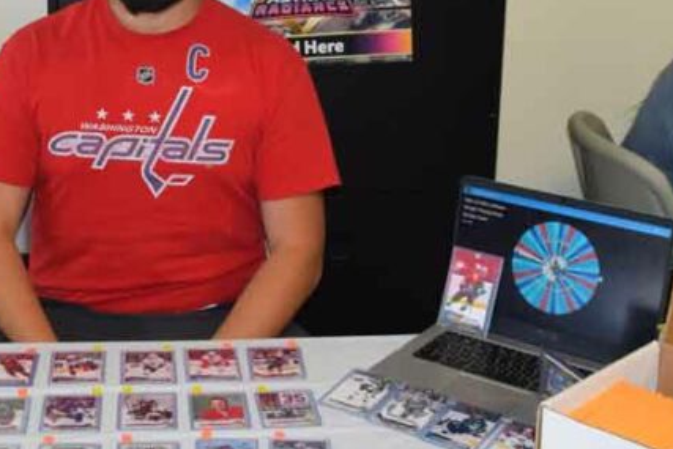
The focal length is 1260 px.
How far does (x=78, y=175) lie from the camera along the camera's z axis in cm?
218

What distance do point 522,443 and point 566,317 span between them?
0.24 meters

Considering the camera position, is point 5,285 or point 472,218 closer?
point 472,218

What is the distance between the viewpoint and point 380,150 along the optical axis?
8.99 feet

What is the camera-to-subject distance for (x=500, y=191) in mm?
1729

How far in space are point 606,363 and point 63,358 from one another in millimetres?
721

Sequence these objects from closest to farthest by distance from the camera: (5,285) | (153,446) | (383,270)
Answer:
(153,446)
(5,285)
(383,270)

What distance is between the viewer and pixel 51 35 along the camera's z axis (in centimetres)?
223

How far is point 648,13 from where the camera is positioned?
3.18 m

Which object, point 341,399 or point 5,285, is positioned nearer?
point 341,399

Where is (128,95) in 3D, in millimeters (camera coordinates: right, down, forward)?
(-364, -226, 2179)

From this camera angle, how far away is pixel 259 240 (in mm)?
2311

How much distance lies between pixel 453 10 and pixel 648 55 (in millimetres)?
755

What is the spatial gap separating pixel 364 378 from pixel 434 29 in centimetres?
119

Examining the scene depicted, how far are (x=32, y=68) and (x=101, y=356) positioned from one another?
0.68 metres

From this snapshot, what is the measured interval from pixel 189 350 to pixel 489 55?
1239 mm

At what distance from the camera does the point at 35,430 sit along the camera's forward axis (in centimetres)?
152

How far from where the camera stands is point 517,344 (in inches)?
69.0

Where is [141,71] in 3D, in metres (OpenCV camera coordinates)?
(-0.34, -0.27, 2.19)

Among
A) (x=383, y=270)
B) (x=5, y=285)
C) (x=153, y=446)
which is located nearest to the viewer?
(x=153, y=446)

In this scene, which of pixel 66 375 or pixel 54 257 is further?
pixel 54 257

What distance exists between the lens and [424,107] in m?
2.73

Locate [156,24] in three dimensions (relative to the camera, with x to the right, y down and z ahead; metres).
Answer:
(-0.32, -0.36, 2.23)
